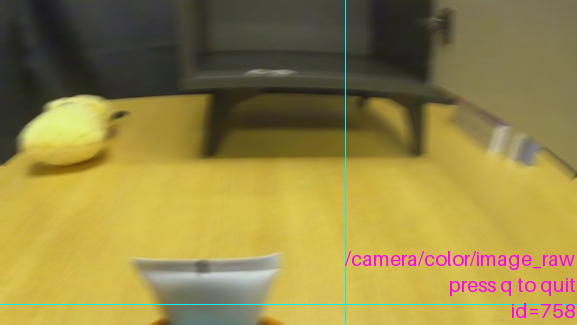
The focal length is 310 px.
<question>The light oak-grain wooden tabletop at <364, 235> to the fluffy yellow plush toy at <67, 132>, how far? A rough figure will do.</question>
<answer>I get 38 centimeters.</answer>
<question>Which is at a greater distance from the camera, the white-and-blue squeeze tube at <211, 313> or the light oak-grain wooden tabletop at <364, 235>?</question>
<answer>The light oak-grain wooden tabletop is the more distant one.</answer>
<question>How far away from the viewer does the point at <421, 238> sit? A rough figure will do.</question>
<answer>Estimated at 27 centimeters.</answer>
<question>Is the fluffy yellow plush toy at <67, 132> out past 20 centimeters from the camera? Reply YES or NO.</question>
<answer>YES</answer>
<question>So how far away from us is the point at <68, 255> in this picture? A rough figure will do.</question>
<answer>Maybe 22 centimeters.</answer>
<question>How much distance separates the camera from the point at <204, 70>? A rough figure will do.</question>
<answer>38 centimeters, roughly.</answer>
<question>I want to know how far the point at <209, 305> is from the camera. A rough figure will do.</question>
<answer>About 9 centimeters from the camera.</answer>
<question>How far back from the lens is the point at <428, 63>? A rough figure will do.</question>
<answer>39 centimeters from the camera.</answer>
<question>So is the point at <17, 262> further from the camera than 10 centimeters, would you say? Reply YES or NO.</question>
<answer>YES</answer>
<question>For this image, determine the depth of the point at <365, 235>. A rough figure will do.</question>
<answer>The depth is 27 centimeters.</answer>
